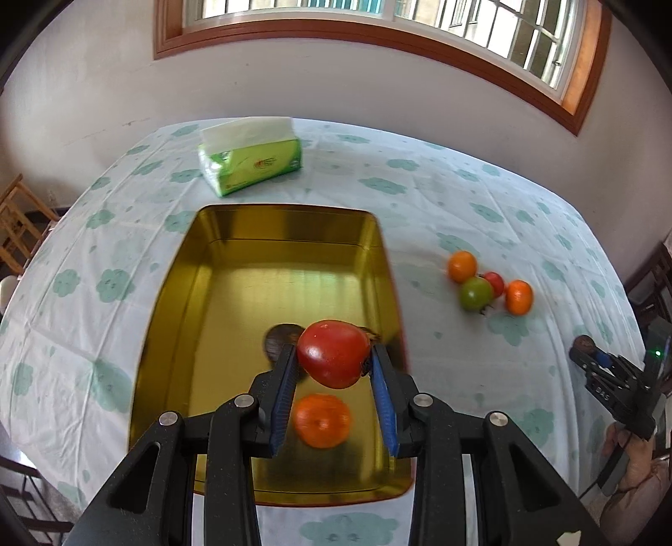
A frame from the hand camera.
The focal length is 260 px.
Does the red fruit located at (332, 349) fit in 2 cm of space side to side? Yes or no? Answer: no
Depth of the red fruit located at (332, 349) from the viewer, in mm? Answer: It's roughly 109 mm from the lens.
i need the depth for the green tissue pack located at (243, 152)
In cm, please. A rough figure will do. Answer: That's 29 cm.
